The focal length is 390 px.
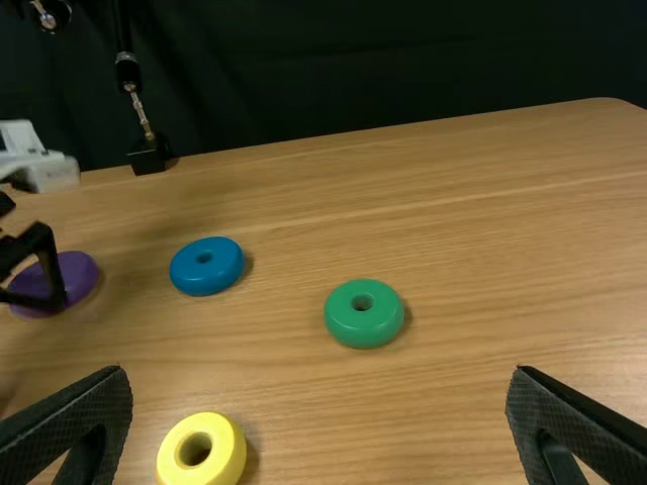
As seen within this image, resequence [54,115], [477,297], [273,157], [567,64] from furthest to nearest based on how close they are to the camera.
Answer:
[54,115]
[567,64]
[273,157]
[477,297]

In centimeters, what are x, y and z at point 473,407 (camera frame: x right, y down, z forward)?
(9.3, 9.7, 23.2)

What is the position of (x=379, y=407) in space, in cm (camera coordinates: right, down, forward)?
(3.8, 10.0, 24.0)

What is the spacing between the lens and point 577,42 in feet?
1.981

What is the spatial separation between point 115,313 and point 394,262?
248 mm

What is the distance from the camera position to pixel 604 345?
254 mm

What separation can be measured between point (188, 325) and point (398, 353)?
16.7 centimetres

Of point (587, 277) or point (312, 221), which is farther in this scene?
point (312, 221)

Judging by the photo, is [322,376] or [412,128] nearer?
[322,376]

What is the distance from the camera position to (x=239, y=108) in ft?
2.273

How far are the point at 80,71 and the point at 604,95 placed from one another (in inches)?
34.33

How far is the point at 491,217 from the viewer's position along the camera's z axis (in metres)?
0.381

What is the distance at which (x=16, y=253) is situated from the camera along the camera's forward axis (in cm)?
27.3

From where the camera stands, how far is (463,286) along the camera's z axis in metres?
0.312

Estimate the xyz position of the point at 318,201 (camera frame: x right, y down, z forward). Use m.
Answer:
(0.002, -0.048, 0.446)

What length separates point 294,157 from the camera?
554 mm

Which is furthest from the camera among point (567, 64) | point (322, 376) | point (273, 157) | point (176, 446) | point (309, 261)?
point (567, 64)

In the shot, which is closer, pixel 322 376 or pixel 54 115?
pixel 322 376

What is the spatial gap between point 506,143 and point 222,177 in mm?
375

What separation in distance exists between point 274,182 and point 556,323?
0.344 meters

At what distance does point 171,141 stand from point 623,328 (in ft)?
2.354

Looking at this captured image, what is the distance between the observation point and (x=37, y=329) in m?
0.336

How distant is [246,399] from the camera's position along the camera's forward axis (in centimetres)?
25.6
